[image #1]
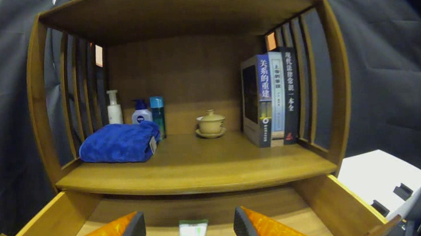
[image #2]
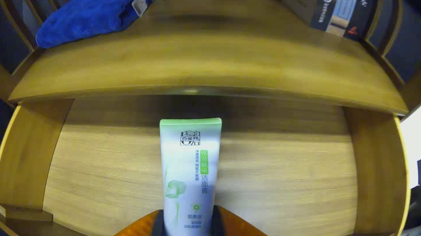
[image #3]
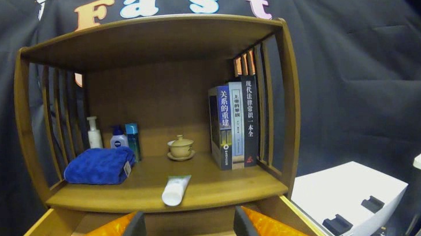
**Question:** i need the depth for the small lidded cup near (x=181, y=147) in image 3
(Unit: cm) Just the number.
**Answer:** 58.2

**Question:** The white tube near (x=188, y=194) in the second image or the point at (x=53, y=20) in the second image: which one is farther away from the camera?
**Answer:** point at (x=53, y=20) in the second image

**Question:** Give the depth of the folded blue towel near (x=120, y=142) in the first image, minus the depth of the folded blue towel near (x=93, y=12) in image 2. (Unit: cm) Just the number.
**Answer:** 20.0

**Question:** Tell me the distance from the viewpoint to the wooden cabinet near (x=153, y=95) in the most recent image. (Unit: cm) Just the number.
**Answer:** 65.7

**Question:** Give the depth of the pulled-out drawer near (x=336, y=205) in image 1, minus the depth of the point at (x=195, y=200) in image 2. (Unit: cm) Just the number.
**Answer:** 14.6

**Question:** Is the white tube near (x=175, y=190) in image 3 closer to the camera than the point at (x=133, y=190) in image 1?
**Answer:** No

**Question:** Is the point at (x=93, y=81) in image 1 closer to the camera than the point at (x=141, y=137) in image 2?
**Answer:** No

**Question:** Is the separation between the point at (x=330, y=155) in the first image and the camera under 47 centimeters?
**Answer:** Yes

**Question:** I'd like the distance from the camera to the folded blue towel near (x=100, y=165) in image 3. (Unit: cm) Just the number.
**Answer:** 41.5

